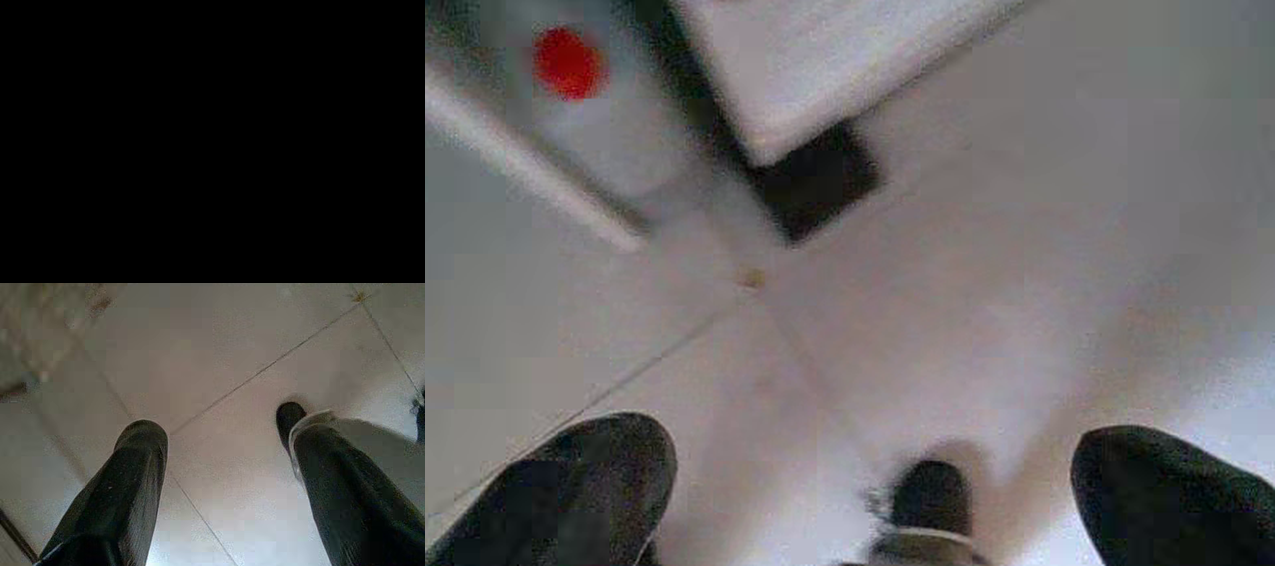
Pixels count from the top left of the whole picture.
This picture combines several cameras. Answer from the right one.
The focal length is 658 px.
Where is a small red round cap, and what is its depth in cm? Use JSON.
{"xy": [566, 62], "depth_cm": 41.0}
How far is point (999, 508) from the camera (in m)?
0.602
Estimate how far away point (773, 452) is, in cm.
62.9
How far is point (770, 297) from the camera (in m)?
0.639
